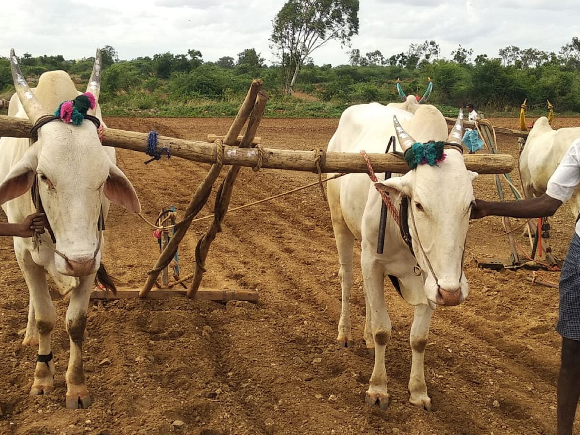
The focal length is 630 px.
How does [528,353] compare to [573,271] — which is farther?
[528,353]

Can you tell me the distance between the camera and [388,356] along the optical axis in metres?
5.39

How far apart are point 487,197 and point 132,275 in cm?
769

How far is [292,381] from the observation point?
478cm

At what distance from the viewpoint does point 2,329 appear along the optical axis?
5422 millimetres

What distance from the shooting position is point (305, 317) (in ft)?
20.2

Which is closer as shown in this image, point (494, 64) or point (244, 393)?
point (244, 393)

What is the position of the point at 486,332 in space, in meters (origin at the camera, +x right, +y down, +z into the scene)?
(1.85, 1.08, 5.95)

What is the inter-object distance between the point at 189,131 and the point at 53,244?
62.7ft

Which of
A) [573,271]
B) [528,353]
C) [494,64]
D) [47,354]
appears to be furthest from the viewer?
[494,64]

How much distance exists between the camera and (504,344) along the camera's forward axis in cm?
570

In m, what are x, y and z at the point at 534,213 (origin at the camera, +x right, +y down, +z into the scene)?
(1.45, -0.02, 3.77)

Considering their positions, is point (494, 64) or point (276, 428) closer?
point (276, 428)

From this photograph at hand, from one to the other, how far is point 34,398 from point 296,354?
2090mm

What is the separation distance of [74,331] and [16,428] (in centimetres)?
71

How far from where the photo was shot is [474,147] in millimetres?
7504

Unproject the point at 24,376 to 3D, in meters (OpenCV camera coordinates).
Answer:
(-1.99, 1.19, 4.64)

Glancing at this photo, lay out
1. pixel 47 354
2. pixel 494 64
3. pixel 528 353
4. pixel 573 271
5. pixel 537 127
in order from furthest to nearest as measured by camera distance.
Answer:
pixel 494 64
pixel 537 127
pixel 528 353
pixel 47 354
pixel 573 271

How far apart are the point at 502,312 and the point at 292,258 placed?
105 inches

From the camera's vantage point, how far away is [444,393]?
4.69m

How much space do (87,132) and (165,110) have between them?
28.8 meters

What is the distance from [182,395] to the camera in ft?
14.6

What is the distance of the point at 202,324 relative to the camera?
578cm
